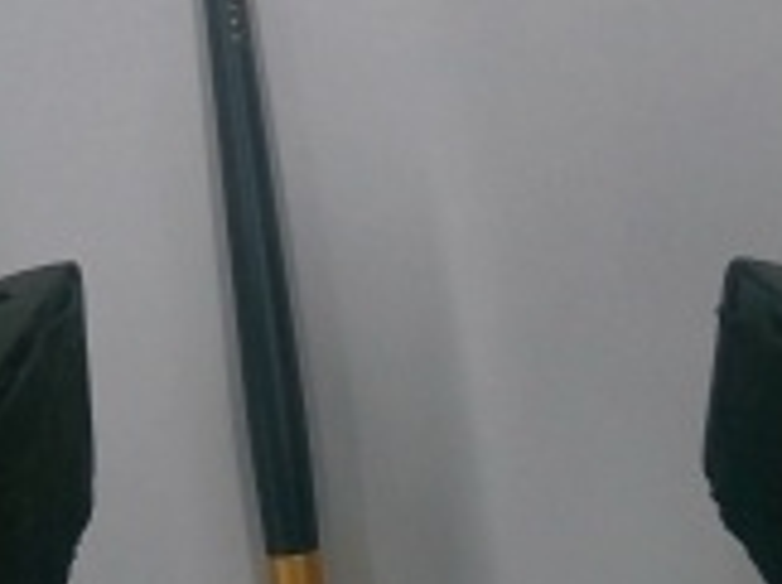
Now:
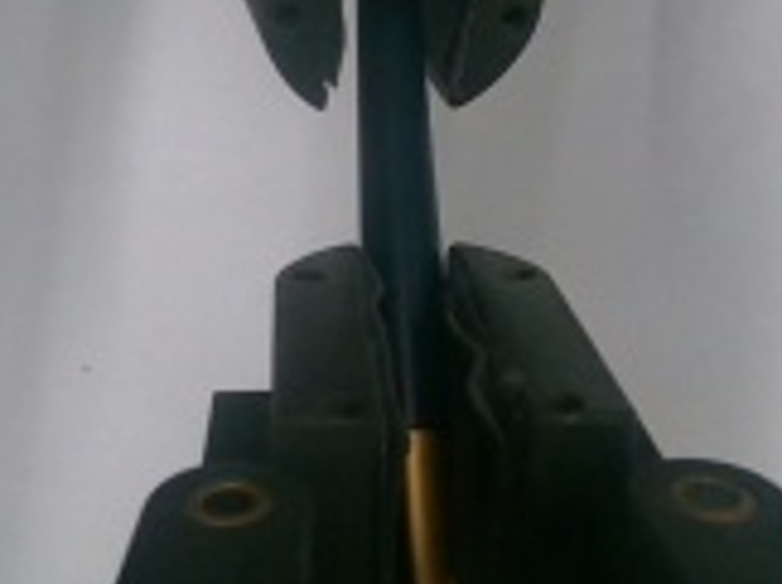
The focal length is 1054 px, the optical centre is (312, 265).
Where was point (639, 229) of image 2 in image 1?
out of view
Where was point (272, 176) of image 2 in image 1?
out of view
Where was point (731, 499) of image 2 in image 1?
on the gripper
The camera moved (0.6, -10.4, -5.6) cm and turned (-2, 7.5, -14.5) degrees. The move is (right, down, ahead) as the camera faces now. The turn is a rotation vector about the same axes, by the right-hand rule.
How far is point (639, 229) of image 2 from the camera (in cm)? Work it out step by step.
Same point in image 1: out of view, so can't triangulate
Depth by eye ≈ 22.1 cm
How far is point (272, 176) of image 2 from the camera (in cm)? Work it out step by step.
Same point in image 1: out of view, so can't triangulate
Depth by eye ≈ 21.4 cm
